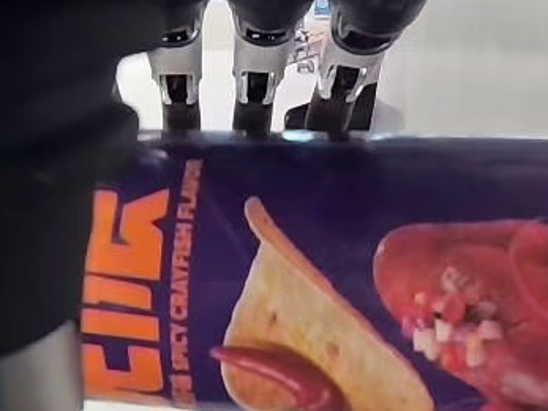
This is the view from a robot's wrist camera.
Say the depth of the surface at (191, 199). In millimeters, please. 151 mm.
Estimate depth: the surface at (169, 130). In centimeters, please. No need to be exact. 17 cm.
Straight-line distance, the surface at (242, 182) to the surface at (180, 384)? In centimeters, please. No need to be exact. 7 cm.
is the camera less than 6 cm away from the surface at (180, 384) No.
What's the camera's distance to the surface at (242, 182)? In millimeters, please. 155 mm.
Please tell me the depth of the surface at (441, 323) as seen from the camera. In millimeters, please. 140 mm.
